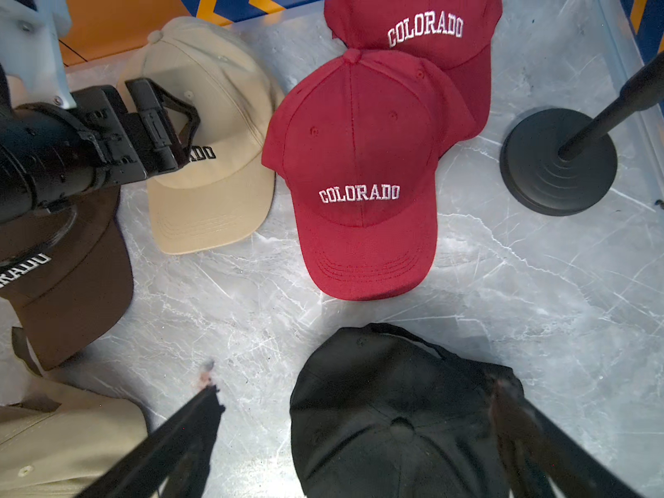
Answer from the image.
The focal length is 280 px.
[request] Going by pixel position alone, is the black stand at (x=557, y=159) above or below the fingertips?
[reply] Above.
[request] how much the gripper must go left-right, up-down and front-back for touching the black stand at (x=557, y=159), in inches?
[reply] 8.4 in right, 1.2 in up and 9.6 in forward.
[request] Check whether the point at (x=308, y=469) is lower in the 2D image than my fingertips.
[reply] Yes.
